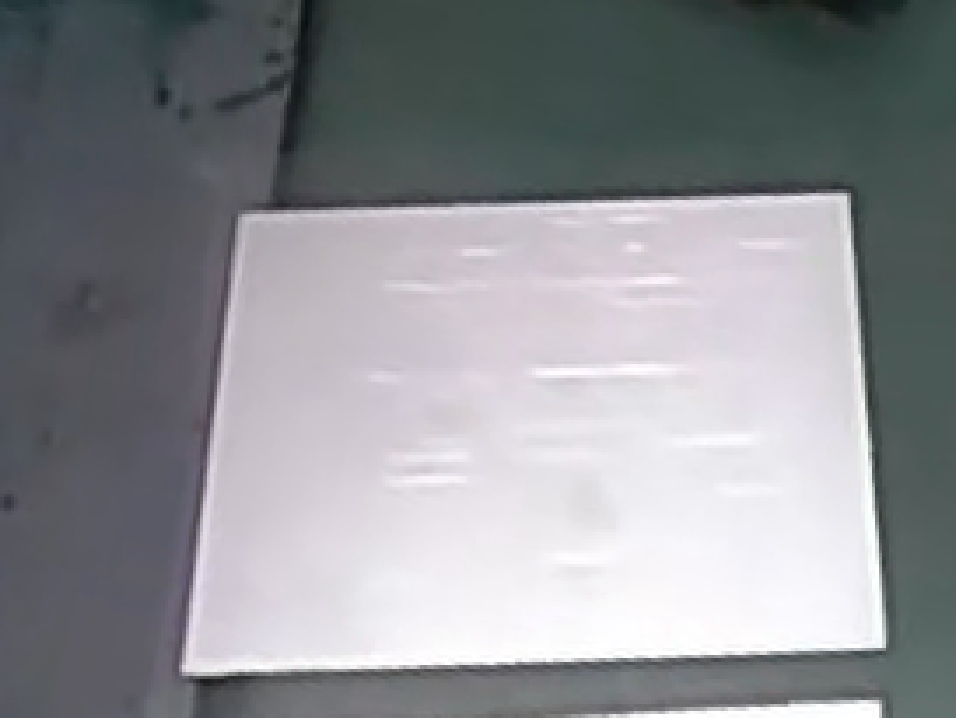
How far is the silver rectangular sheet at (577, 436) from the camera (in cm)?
35.4
